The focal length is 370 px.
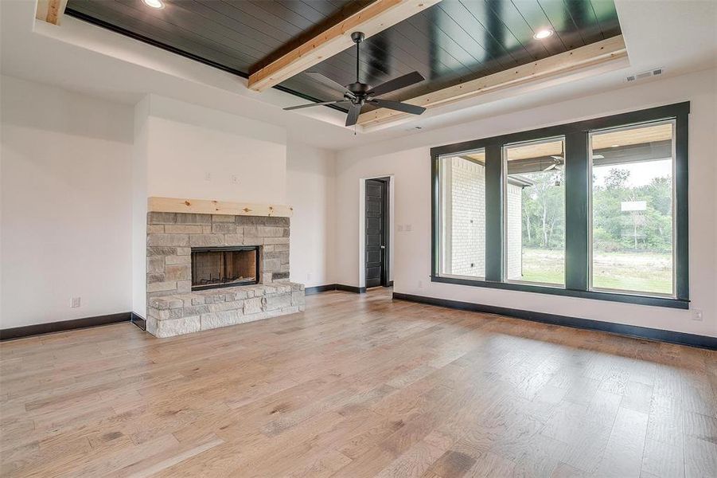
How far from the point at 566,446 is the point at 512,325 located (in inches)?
111

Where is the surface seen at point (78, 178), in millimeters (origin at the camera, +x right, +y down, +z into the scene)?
(-3432, -746, 4496)

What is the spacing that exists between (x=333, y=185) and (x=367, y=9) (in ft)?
15.2

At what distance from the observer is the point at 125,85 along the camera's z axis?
4203 millimetres

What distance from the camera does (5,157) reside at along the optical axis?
158 inches

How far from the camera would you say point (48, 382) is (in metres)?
2.92

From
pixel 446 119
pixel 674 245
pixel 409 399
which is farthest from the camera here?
pixel 446 119

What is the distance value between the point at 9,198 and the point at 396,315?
4.83 metres

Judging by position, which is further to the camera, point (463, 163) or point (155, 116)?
point (463, 163)

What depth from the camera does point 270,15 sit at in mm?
3359

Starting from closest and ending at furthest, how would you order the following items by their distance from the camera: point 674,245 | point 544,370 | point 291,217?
1. point 544,370
2. point 674,245
3. point 291,217

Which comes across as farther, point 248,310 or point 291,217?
point 291,217

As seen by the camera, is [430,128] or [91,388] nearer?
[91,388]

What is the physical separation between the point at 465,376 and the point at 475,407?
54 centimetres

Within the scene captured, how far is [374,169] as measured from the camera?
6.84 metres

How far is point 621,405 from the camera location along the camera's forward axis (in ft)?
8.30

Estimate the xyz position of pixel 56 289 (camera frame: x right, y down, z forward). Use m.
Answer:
(-3.58, 0.60, 4.35)

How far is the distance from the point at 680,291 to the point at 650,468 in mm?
2904

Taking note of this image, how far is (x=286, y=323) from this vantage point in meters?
4.76

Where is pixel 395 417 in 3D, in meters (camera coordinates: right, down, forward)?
(0.24, 1.14, 2.36)

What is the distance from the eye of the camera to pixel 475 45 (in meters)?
3.89

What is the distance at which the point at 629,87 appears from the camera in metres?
4.20

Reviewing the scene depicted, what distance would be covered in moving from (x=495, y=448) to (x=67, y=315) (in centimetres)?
490
